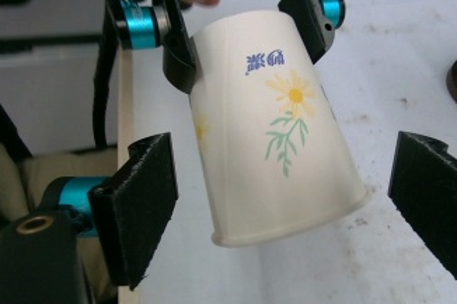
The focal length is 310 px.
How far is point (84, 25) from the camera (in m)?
1.434
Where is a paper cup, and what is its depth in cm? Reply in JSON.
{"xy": [285, 185], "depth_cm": 11.2}
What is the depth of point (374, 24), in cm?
37.3
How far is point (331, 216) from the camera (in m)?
0.112
